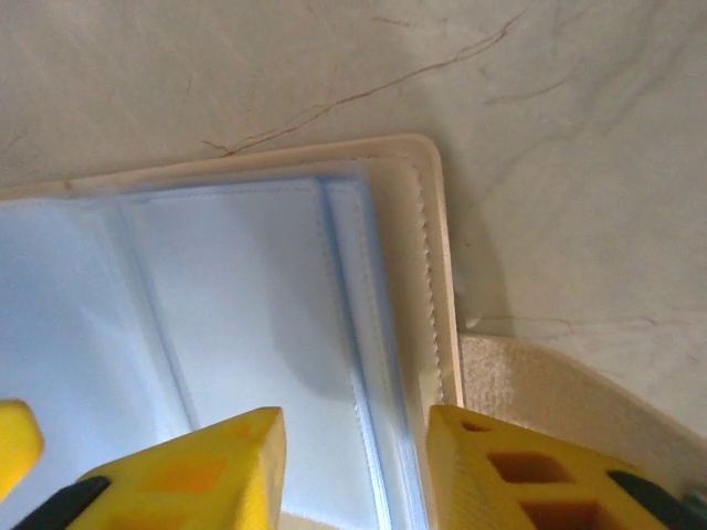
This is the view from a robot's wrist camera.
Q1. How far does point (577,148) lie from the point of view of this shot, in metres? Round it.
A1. 0.07 metres

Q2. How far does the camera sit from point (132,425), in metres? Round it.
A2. 0.15 metres

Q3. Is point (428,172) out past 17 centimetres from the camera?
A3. no

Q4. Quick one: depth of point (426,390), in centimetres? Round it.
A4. 10 centimetres

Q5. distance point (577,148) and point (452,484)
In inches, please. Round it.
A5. 2 inches

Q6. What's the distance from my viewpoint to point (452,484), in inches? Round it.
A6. 3 inches

